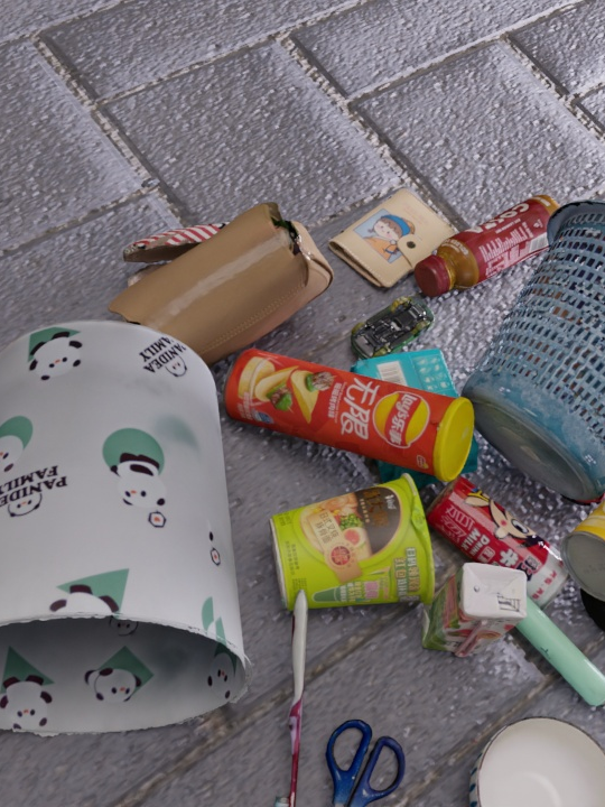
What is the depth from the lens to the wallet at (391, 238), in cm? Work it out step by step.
Edge pixels: (354, 270), (428, 205)
True size across the view ≈ 10.3 cm
Size in pixels = √((428 − 354)² + (270 − 205)²) = 98 px
Focal length ≈ 1030 px
Distance = focal length × true size / size in pixels = 1030 × 10.3 / 98 = 108.3 cm
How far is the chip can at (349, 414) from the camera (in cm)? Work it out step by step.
Edge pixels: (226, 382), (470, 443)
True size across the view ≈ 21.8 cm
Size in pixels = √((470 − 226)² + (443 − 382)²) = 252 px
Distance = focal length × true size / size in pixels = 1030 × 21.8 / 252 = 89.1 cm
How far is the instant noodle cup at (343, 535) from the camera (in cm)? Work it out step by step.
Edge pixels: (272, 542), (431, 542)
True size across the view ≈ 13.2 cm
Size in pixels = 431 − 272 = 159 px
Distance = focal length × true size / size in pixels = 1030 × 13.2 / 159 = 85.5 cm
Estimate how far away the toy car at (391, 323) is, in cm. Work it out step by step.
Edge pixels: (353, 352), (428, 305)
True size across the view ≈ 8.6 cm
Size in pixels = √((428 − 353)² + (352 − 305)²) = 89 px
Distance = focal length × true size / size in pixels = 1030 × 8.6 / 89 = 99.5 cm
